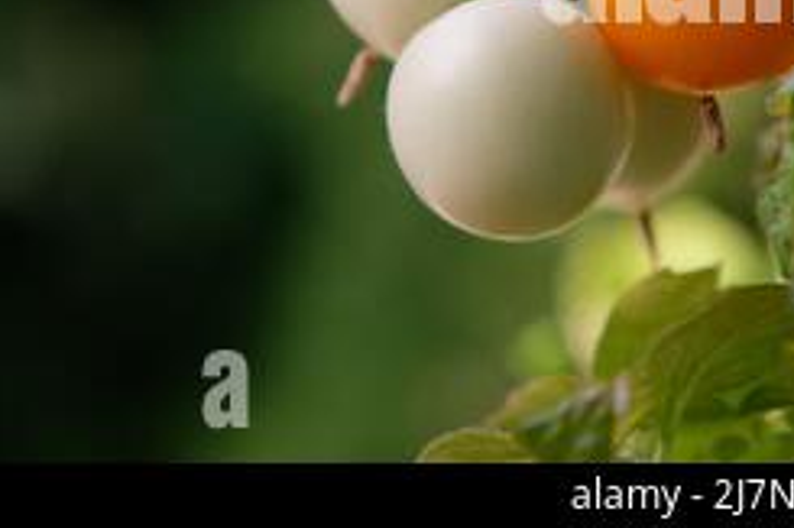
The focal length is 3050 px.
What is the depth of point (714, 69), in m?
0.318
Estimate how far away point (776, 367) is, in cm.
32.6
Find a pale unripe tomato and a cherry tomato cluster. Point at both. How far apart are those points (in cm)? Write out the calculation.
Pale unripe tomato: at (507, 114), depth ~ 31.6 cm
Cherry tomato cluster: at (591, 43), depth ~ 32.1 cm
Gap across the image ~ 1.1 cm
Depth gap = 32.1 - 31.6 = 0.5 cm
Distance = sqrt(gap across the image**2 + depth gap**2) = sqrt(1.1**2 + 0.5**2) = 1.2 cm
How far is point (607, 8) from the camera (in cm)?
32.1
